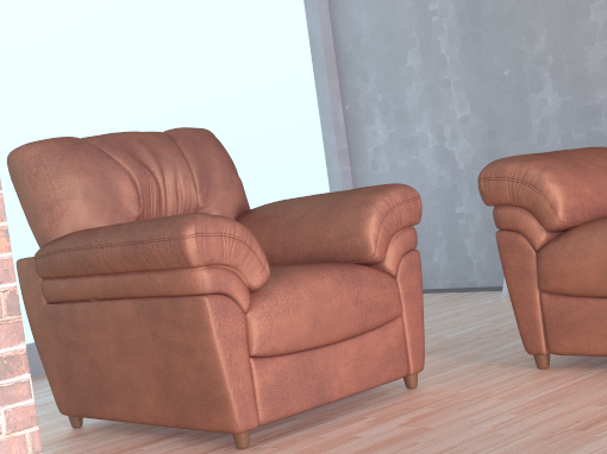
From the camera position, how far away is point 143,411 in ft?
9.64

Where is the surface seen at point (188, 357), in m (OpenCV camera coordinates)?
(-0.30, 0.34, 2.72)

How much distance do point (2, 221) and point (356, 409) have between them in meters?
1.36

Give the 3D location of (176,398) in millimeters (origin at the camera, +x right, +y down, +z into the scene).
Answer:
(-341, 463, 2811)

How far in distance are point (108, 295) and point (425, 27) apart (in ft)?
10.3

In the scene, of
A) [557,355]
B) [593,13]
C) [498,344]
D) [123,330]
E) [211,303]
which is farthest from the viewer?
[593,13]

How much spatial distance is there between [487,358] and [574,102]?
1.87m

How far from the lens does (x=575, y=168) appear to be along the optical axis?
10.8ft

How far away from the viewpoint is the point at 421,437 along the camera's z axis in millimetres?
2611

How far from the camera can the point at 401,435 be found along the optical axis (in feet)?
8.72

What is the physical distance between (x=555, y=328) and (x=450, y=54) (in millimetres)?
2559

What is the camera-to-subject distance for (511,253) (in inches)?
129

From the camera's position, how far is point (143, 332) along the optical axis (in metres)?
2.83

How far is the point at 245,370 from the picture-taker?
270cm

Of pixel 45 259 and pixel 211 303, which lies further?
pixel 45 259

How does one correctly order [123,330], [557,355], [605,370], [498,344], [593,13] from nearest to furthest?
[123,330], [605,370], [557,355], [498,344], [593,13]

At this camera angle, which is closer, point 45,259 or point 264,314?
point 264,314

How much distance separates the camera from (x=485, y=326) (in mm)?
4296

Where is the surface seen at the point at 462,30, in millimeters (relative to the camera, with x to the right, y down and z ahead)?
(788, -983, 5398)

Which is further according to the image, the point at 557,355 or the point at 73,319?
the point at 557,355

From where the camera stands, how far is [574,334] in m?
3.15

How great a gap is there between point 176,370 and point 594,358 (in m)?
1.36

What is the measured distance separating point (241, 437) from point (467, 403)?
25.7 inches
